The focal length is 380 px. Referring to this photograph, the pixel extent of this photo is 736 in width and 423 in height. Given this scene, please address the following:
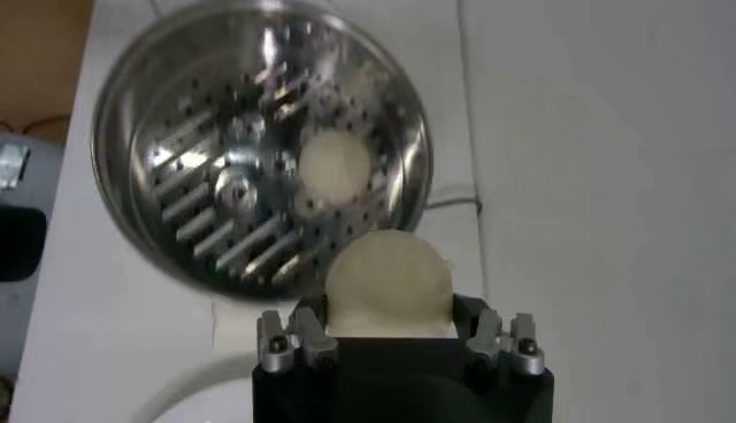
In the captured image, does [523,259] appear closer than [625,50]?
Yes

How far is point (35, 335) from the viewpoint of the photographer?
17.30 inches

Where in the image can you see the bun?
(386, 284)

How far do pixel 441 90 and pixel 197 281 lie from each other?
0.527 meters

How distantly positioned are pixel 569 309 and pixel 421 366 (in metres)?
0.587

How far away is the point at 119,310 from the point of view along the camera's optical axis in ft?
1.534

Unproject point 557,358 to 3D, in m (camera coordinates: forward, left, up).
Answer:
(0.607, -0.300, -0.235)

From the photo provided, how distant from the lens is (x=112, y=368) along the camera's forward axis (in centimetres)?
45.0

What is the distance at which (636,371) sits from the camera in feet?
2.102

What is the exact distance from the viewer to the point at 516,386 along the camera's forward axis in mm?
143

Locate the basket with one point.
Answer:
(260,151)

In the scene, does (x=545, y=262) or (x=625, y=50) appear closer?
(x=545, y=262)

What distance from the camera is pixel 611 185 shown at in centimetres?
73.3

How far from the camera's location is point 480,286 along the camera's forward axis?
60.4 centimetres

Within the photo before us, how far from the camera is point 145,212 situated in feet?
1.254

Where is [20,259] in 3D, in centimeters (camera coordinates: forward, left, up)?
(84.6, 79.7, -10.4)

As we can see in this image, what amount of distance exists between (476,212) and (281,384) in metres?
0.549

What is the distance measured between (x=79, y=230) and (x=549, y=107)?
80.9 cm

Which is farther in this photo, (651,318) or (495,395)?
(651,318)
